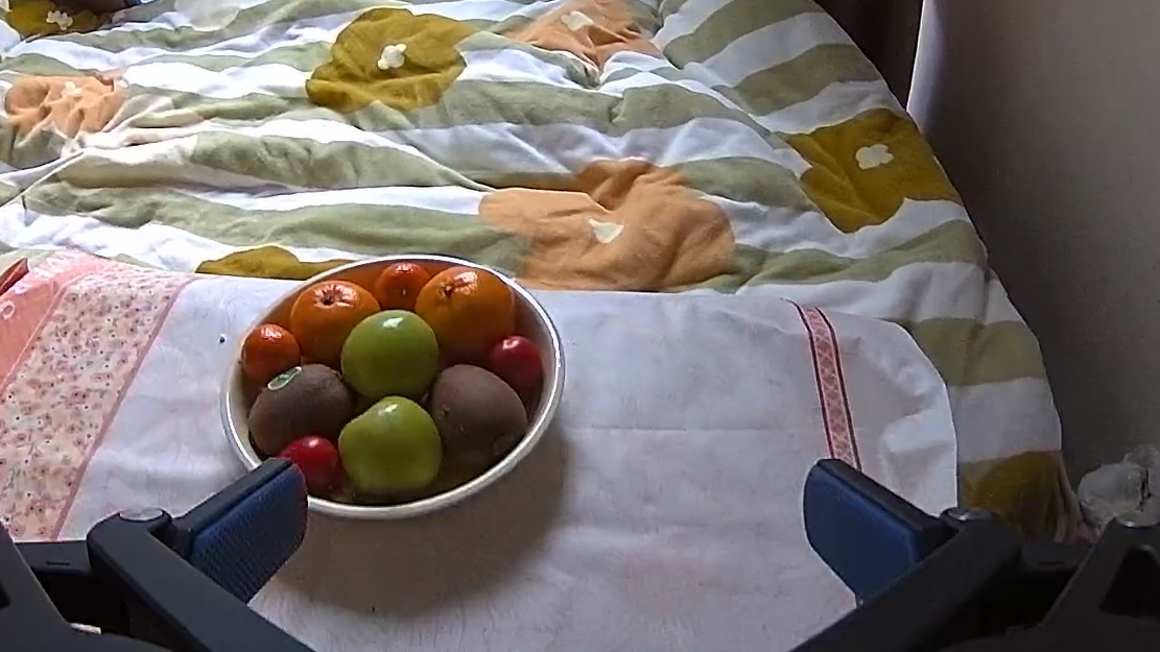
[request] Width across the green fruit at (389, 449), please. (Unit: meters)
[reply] 0.052m
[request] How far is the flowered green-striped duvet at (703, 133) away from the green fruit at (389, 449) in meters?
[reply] 0.689m
